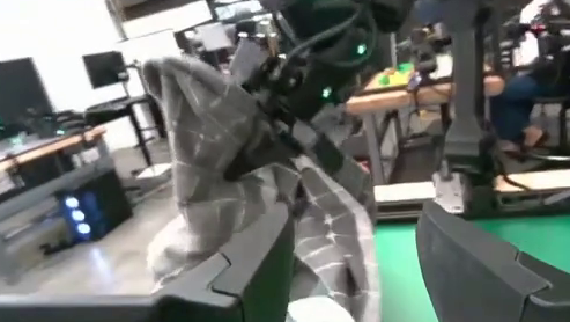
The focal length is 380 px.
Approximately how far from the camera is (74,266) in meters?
2.970

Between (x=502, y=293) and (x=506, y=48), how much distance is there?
8.250 feet

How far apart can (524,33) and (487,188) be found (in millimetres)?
1834

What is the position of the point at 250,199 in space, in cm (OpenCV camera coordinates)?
(-2.8, 3.2, 31.2)

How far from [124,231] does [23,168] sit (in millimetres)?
966

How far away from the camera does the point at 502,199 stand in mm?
655

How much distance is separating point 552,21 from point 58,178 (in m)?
3.919

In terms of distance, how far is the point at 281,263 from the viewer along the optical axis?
86 millimetres

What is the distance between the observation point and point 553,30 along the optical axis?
68.36 inches

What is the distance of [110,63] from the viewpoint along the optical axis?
153.38 inches

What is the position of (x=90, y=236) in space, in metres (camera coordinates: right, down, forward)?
(-1.658, 0.649, 3.366)

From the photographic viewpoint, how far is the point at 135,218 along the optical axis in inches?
142.79

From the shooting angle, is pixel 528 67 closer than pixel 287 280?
No

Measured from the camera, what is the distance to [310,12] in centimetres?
35.2

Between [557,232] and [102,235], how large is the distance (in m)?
3.521

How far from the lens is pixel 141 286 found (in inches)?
95.48

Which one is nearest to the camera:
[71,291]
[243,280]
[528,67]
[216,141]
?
[243,280]

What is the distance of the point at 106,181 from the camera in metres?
3.471

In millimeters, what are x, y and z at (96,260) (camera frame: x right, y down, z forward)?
(-1428, 753, 2984)

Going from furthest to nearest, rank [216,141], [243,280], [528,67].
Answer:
[528,67] > [216,141] > [243,280]

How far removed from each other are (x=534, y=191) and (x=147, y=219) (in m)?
3.365

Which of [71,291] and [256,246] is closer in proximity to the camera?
[256,246]

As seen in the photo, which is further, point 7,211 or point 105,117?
point 105,117
